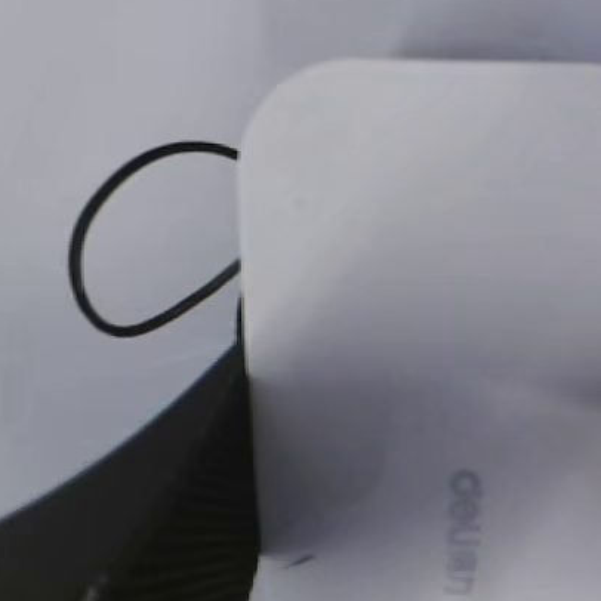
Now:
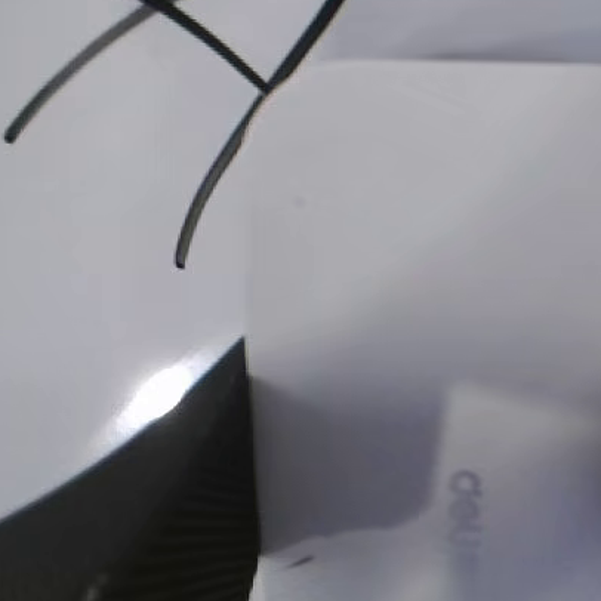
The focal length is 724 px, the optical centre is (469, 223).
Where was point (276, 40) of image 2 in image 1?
out of view
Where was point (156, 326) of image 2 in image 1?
out of view
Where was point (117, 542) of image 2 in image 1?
on the gripper
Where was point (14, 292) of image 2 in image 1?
out of view
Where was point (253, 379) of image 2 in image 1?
on the gripper
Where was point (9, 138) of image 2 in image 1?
out of view
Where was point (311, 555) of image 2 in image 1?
moved
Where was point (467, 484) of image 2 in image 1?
moved
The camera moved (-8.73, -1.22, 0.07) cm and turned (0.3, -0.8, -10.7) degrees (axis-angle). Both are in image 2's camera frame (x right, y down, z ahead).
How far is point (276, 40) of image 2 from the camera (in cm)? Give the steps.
Match in image 1: out of view, so can't triangulate
Estimated depth ~ 13.9 cm
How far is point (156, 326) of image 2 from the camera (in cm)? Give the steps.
Match in image 1: out of view, so can't triangulate
Estimated depth ~ 15.8 cm
